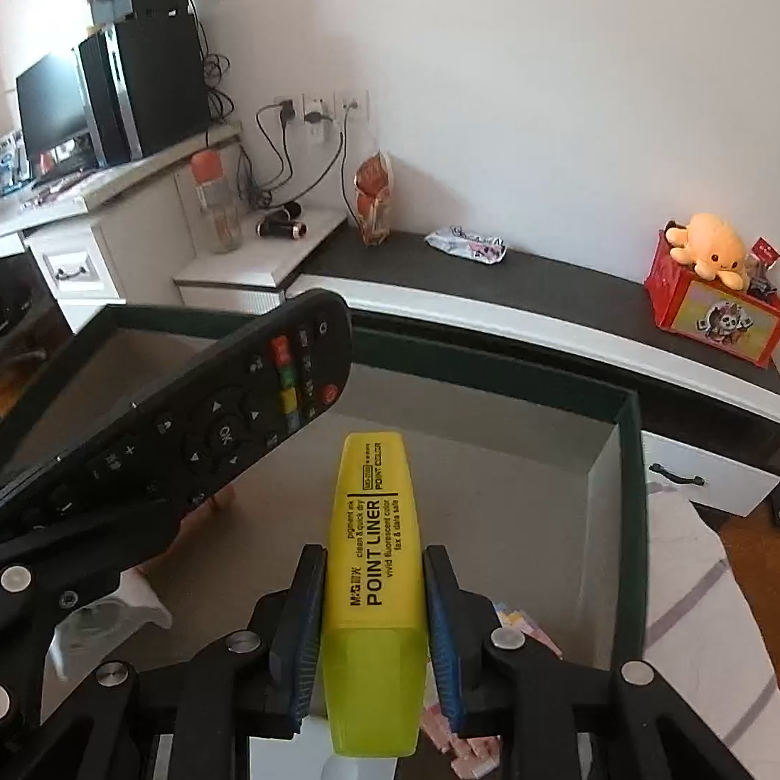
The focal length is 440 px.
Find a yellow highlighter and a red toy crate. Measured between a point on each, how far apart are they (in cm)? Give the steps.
Yellow highlighter: pixel (376, 554), depth ≈ 10.7 cm
Red toy crate: pixel (717, 312), depth ≈ 67.5 cm
Difference in the image plane ≈ 79.7 cm
Depth difference = 67.5 - 10.7 = 56.8 cm
Distance = √(difference in the image plane² + depth difference²) = √(79.7² + 56.8²) = 97.9 cm
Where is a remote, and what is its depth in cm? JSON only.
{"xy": [209, 433], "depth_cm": 10.8}
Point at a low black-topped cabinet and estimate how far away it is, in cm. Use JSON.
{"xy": [557, 298], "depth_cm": 82.8}
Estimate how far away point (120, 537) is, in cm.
8.8
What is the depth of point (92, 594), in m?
0.077
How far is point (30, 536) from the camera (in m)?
0.076
